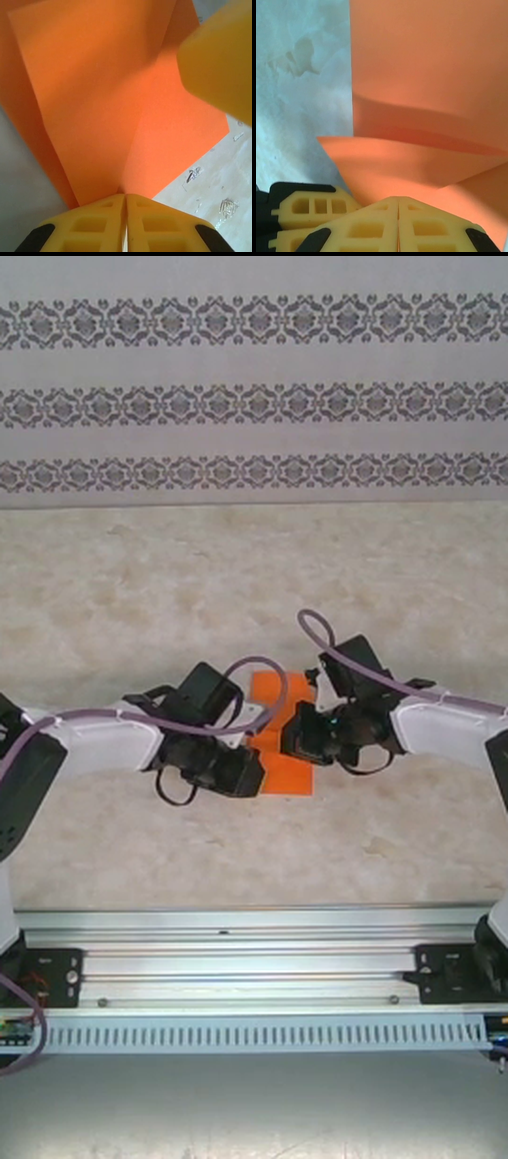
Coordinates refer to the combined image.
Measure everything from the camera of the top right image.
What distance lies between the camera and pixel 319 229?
0.064 meters

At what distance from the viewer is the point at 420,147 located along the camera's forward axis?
0.348ft

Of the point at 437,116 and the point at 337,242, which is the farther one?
the point at 437,116

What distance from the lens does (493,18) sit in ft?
0.241

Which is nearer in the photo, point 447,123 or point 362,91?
point 447,123

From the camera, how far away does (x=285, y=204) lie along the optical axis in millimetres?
118

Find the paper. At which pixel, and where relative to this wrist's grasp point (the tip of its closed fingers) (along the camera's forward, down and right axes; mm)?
(451, 79), offset (-4, -57, 22)

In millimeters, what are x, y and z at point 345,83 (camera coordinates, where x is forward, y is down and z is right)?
(134, -27, -23)

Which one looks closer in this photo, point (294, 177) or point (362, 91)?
point (362, 91)

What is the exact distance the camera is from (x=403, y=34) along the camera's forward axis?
99 millimetres

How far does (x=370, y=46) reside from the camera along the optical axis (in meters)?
0.114

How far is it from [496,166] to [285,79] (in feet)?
0.572

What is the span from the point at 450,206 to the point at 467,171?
23 mm

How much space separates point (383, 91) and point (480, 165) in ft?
0.204

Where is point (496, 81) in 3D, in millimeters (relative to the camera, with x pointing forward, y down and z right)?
(77, -17, 45)

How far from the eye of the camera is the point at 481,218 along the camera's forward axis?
92 mm

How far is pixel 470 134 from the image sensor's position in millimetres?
88

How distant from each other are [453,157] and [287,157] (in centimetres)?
17.4
